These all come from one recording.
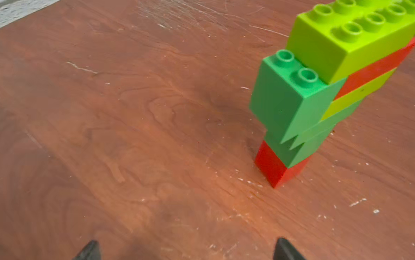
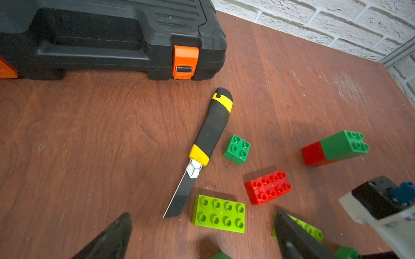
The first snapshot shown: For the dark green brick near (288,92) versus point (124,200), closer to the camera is the dark green brick near (288,92).
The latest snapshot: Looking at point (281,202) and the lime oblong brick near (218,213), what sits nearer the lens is the lime oblong brick near (218,213).
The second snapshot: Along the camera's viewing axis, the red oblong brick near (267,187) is 0.212 m out.
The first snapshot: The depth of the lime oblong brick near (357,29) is 0.114 m.
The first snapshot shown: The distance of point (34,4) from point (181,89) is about 0.342 m.
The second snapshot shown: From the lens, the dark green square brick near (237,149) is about 0.217 m away.
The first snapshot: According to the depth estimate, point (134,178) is 0.228 m from the camera.
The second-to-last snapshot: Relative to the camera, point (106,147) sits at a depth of 0.245 m.
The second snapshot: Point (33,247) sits 0.140 m from the camera.
